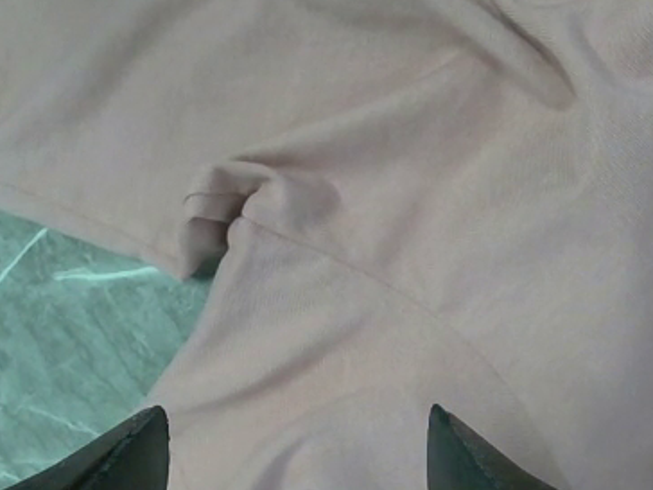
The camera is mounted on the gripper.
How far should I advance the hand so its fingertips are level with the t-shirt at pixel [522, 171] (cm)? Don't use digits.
eight centimetres
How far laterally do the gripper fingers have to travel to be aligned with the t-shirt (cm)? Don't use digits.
right: six centimetres
